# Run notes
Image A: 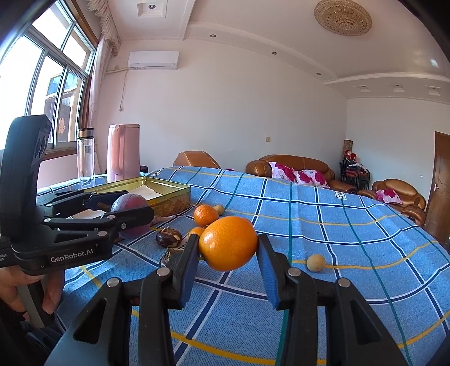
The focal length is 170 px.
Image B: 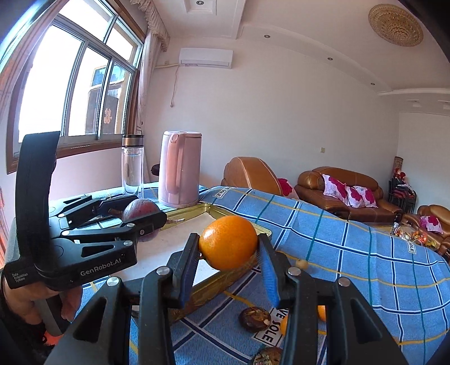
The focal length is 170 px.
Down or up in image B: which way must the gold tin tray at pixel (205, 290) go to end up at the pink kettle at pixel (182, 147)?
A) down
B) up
B
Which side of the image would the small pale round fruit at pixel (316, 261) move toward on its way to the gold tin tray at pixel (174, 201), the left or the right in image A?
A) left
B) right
A
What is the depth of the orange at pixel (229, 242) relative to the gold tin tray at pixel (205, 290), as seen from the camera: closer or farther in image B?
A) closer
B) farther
A
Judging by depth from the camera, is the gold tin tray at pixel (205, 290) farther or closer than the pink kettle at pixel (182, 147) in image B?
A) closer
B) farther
A
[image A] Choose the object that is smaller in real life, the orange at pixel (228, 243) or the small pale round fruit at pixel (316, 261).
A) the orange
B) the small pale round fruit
B
